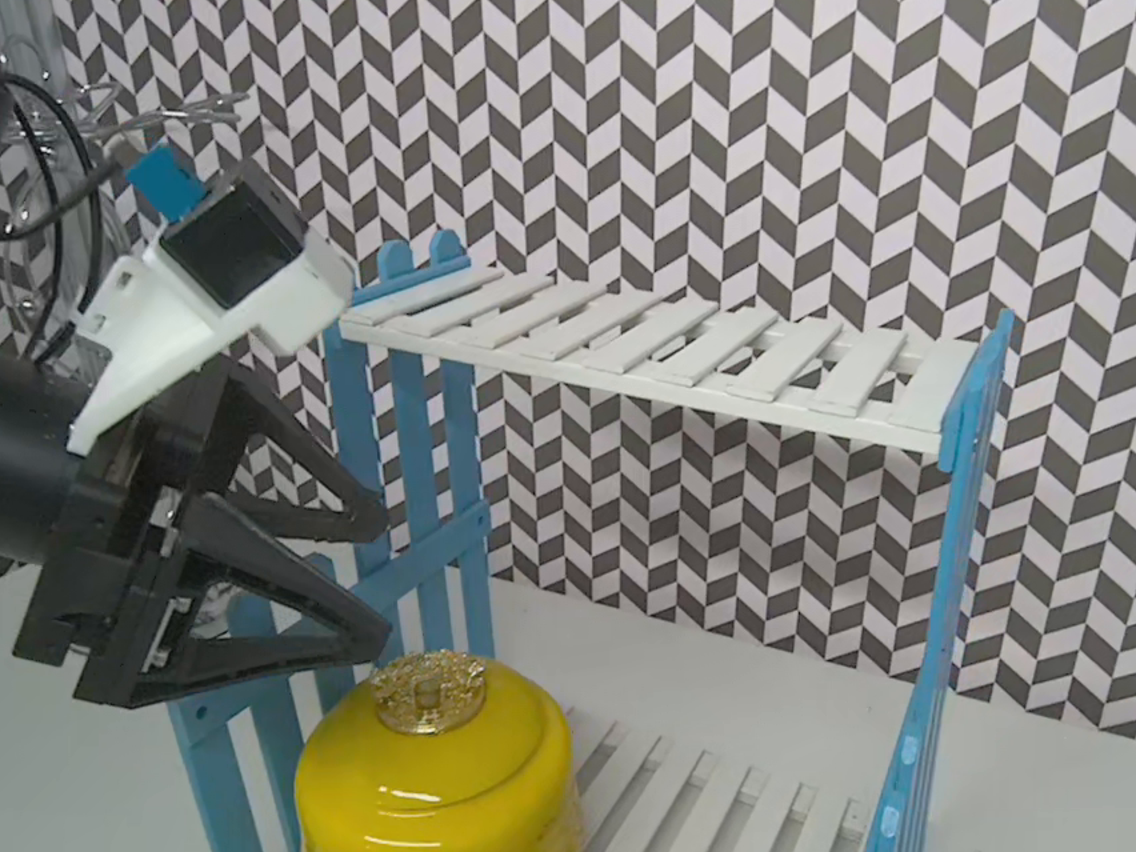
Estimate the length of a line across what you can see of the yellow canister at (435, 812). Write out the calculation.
True size ≈ 12.5 cm
Opposite edges: (300, 825), (579, 799)
Apparent size = √((579 − 300)² + (825 − 799)²) = 280 px
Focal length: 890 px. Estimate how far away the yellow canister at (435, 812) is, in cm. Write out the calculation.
Distance from the camera = focal length × true size / apparent size = 890 × 12.5 / 280 = 39.7 cm
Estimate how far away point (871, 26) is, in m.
0.503
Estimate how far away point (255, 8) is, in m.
0.629
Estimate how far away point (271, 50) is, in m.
0.635
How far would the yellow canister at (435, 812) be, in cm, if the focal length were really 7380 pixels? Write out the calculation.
Distance from the camera = focal length × true size / apparent size = 7380 × 12.5 / 280 = 329.5 cm
